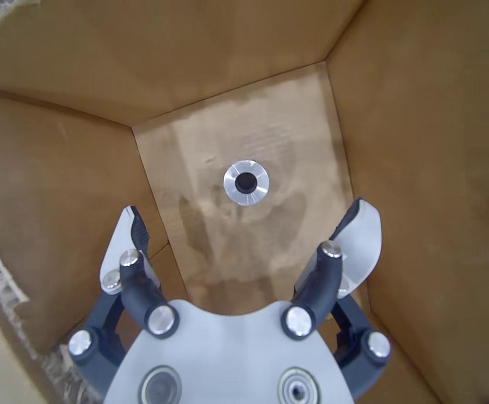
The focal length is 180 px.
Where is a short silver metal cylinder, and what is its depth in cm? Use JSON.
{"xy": [246, 181], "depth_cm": 15.5}
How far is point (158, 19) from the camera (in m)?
0.082
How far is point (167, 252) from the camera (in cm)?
21.3
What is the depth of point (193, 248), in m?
0.219
